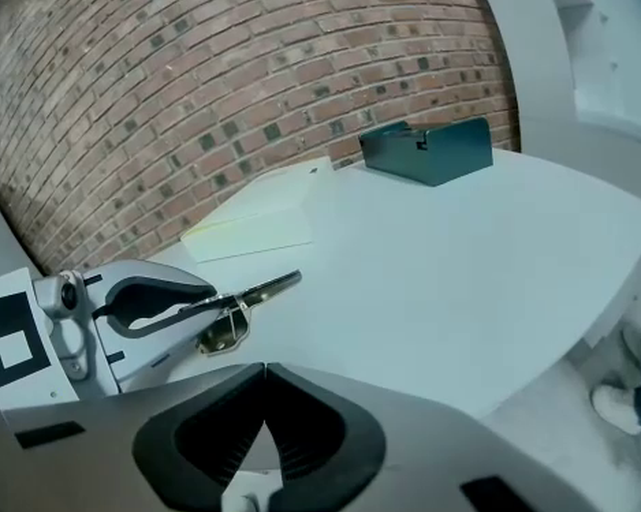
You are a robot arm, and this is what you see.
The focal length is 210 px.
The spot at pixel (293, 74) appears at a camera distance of 0.45 m.
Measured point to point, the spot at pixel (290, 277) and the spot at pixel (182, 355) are 0.14 m apart.
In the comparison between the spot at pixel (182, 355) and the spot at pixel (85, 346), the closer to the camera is the spot at pixel (85, 346).
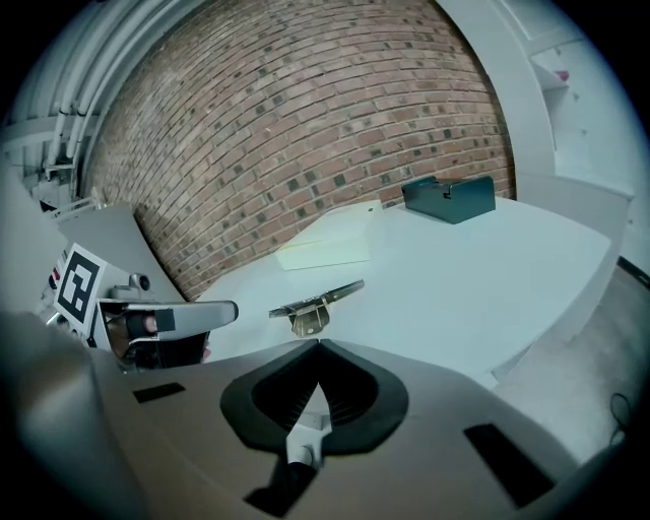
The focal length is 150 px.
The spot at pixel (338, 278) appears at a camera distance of 0.28 m.
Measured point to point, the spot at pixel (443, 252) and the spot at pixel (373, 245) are 0.13 m apart.
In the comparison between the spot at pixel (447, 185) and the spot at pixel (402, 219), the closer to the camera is the spot at pixel (447, 185).
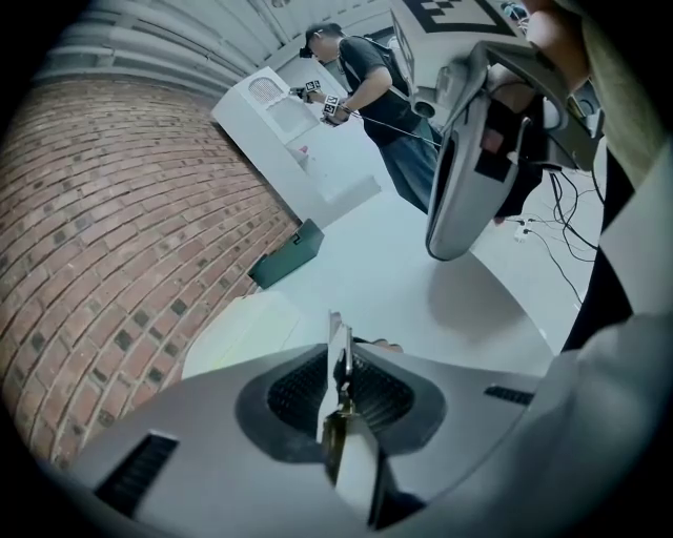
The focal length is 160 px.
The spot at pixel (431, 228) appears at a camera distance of 0.10 m.
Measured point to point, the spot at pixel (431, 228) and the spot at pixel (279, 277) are 0.45 m apart.
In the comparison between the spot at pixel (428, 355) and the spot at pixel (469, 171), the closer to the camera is the spot at pixel (469, 171).
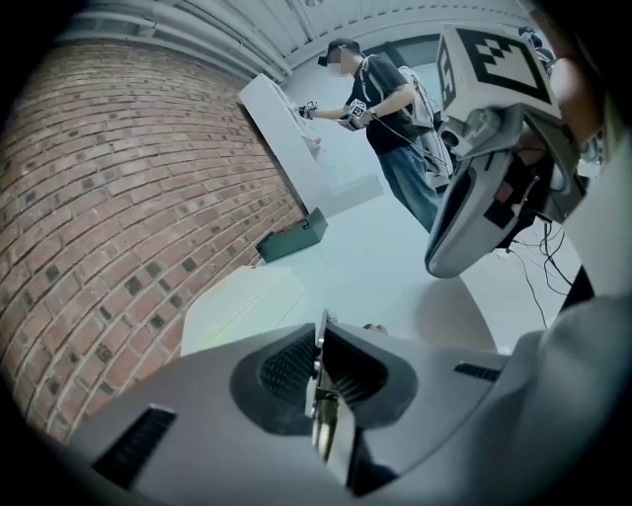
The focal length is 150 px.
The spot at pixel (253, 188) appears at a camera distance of 0.80 m.
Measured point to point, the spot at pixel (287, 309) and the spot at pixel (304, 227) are 0.26 m apart.
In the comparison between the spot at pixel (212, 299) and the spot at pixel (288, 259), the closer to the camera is the spot at pixel (212, 299).
